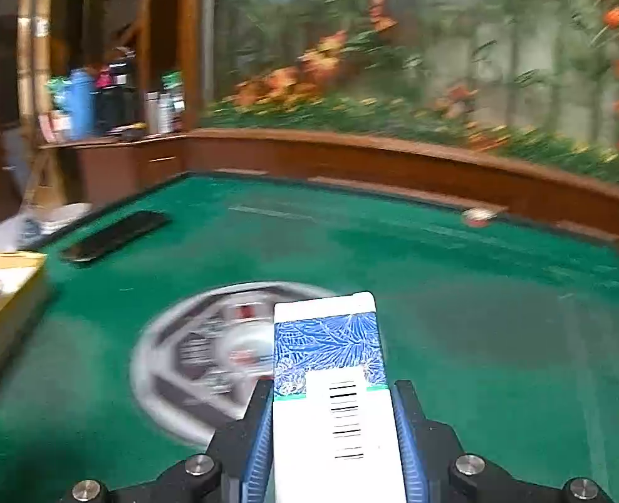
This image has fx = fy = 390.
[request] So how far away from us is the spot at pixel (104, 480) in this picture? A rough figure will do.
[reply] It's roughly 18cm from the lens.
[request] I need to know which of the spot at pixel (501, 222) and the spot at pixel (401, 468) is farther from the camera.
[reply] The spot at pixel (501, 222) is further.
[request] Guess how far the spot at pixel (606, 487) is from the lens. A rough figure will do.
[reply] 15cm.
